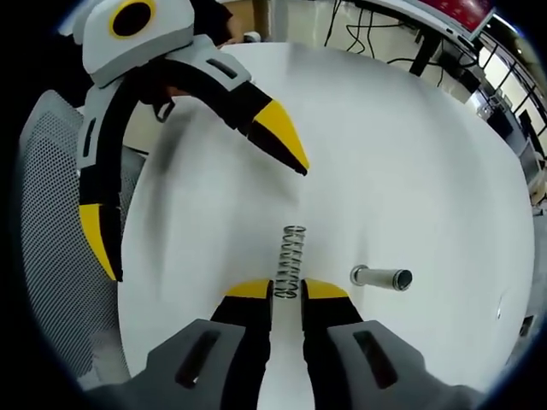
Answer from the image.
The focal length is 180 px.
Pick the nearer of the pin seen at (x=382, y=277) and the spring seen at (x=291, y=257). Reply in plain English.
Weighing the pin seen at (x=382, y=277) against the spring seen at (x=291, y=257) for camera distance, the nearer is the pin.
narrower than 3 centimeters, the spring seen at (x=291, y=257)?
Yes.
